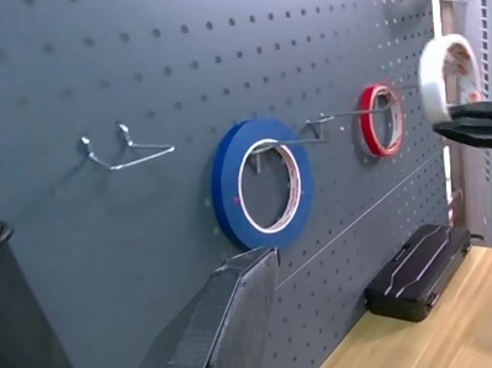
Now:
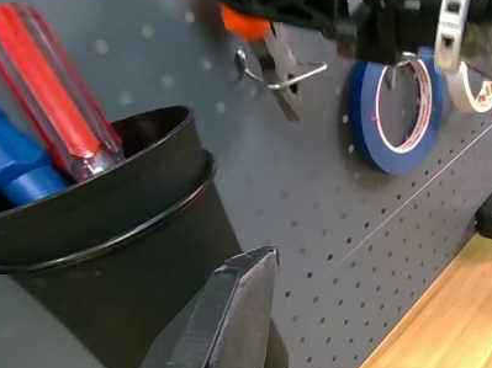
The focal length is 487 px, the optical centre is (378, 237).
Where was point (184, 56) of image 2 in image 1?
[15, 139]
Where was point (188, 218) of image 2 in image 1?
out of view
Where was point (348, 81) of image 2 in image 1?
[209, 166]
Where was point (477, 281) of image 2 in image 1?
[366, 358]
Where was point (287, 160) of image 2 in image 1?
[142, 242]
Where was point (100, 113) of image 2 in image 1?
out of view
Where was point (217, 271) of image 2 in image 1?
on the gripper
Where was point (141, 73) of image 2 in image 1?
out of view
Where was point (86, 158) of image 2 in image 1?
out of view
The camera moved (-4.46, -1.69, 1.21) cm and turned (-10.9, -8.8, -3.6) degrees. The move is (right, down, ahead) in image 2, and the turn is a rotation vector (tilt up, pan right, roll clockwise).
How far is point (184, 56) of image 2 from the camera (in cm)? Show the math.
In image 1: (15, 139)
Lens distortion: small
Without the rotation = (15, 139) rotated by (10.9, 8.8, 3.6) degrees = (112, 32)
Parallax in x = 112 − 184 = -72 px
Pixels from centre = 112 − 378 = -266 px
Depth = (focal length × move right − pixels from centre × move ahead) / parallax = (487 × (-4.46) − (-266) × 1.21) / (-72) = (-2172.02 − (-321.86)) / (-72) = -1850.16 / (-72) = 25.7 cm
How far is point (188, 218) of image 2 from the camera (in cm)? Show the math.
In image 1: out of view, so can't triangulate
Depth ≈ 15.6 cm
